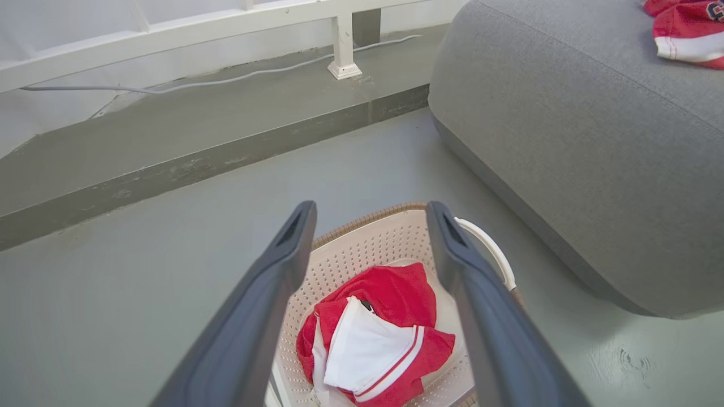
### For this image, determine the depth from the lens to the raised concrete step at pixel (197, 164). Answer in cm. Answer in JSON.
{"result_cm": 55.4}

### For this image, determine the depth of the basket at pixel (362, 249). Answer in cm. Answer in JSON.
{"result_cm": 40.6}

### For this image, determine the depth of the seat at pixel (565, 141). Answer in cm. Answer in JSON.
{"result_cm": 34.0}

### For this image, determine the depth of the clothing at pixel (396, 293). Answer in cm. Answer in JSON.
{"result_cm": 42.8}

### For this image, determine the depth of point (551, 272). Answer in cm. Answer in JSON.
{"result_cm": 47.6}

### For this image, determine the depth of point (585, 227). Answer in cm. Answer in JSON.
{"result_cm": 35.5}

